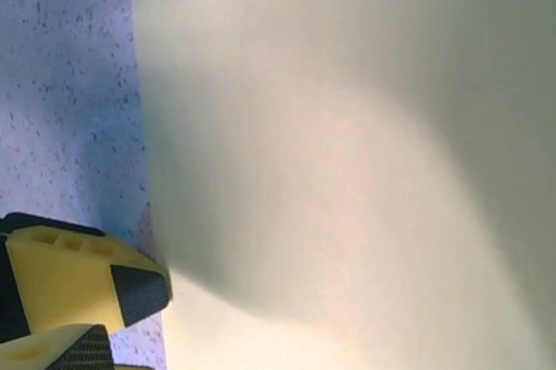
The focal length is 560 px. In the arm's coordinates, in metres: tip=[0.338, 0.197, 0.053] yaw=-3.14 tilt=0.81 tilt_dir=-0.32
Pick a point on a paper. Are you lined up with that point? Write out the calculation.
Paper: pixel (402, 107)
Spot straight below the gripper: (445, 265)
Offset right in the image ≈ -0.012 m
Offset up in the image ≈ 0.035 m
Image right, in the arm's axes = (cos(yaw), sin(yaw)) = (cos(-3.14), sin(-3.14)) = (-1.000, -0.002)
Image up, in the arm's axes = (-sin(yaw), cos(yaw)) = (0.002, -1.000)
Move = offset right × image right + offset up × image up = -0.012 × (-1.000, -0.002) + 0.035 × (0.002, -1.000) = (0.012, -0.035) m
Target = tip + move = (0.338, 0.197) + (0.012, -0.035) = (0.350, 0.162) m
Distance to move = √(0.012² + (-0.035)²) = 0.037 m
Lined up (within 0.02 m)? 0.037 ≥ 0.02, so no
